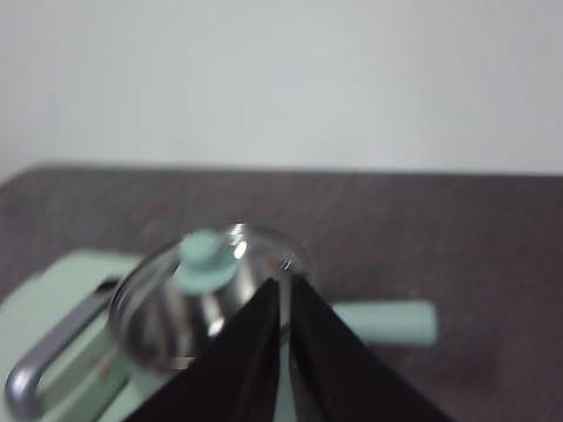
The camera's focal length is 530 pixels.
**Looking from the bottom of the picture upward, is the steel handle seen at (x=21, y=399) seen earlier than the lid?**
Yes.

**Someone sharing the camera's viewpoint is told to glance toward the lid. With 12 o'clock straight ahead, should they glance nearer 9 o'clock or 3 o'clock?**
9 o'clock.

**If the lid were pulled directly toward the steel handle, would it move to the left or right in the image?**
Left.

**With pixel columns counted from the left edge, is the steel handle's column minus the centre column positive or negative?**
Negative.

